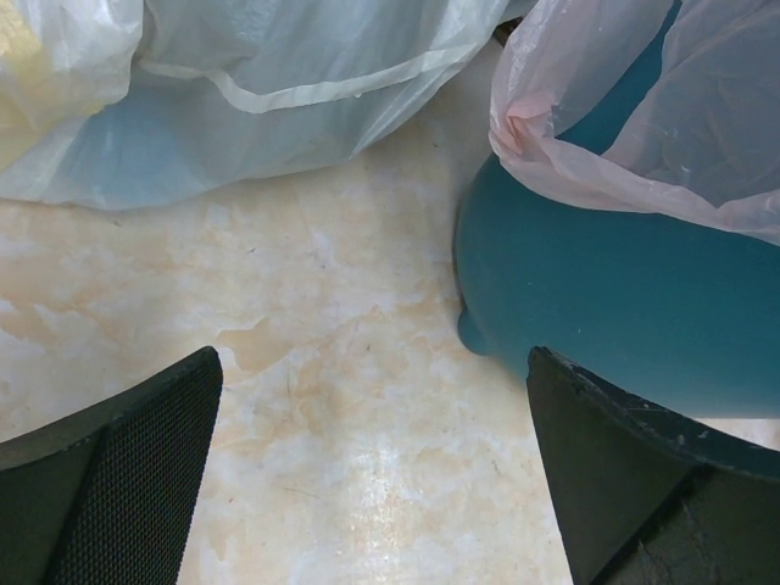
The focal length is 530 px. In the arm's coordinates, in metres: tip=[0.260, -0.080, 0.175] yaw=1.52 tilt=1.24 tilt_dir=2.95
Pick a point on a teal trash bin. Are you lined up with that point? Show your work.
Teal trash bin: pixel (708, 319)
Spot straight below the gripper: (259, 419)
Gap right in the image: about 0.134 m
Gap up in the image: about 0.026 m
Image right, in the arm's axes = (cos(yaw), sin(yaw)) = (cos(1.52), sin(1.52)) = (0.051, 0.999)
Image up, in the arm's axes = (-sin(yaw), cos(yaw)) = (-0.999, 0.051)
Move = gap right * image right + gap up * image up = 0.134 * (0.051, 0.999) + 0.026 * (-0.999, 0.051) = (-0.019, 0.135) m
New position = tip + move = (0.260, -0.080) + (-0.019, 0.135) = (0.241, 0.055) m
Distance to move = sqrt((-0.019)^2 + 0.135^2) = 0.136 m
Lined up (within 0.02 m)? 0.136 >= 0.02, so no
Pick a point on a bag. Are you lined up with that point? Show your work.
Bag: pixel (234, 72)
Spot straight below the gripper: (259, 419)
Gap right in the image: about -0.045 m
Gap up in the image: about 0.110 m
Image right, in the arm's axes = (cos(yaw), sin(yaw)) = (cos(1.52), sin(1.52)) = (0.051, 0.999)
Image up, in the arm's axes = (-sin(yaw), cos(yaw)) = (-0.999, 0.051)
Move = gap right * image right + gap up * image up = -0.045 * (0.051, 0.999) + 0.110 * (-0.999, 0.051) = (-0.112, -0.039) m
New position = tip + move = (0.260, -0.080) + (-0.112, -0.039) = (0.148, -0.119) m
Distance to move = sqrt((-0.112)^2 + (-0.039)^2) = 0.119 m
Lined up (within 0.02 m)? 0.119 >= 0.02, so no
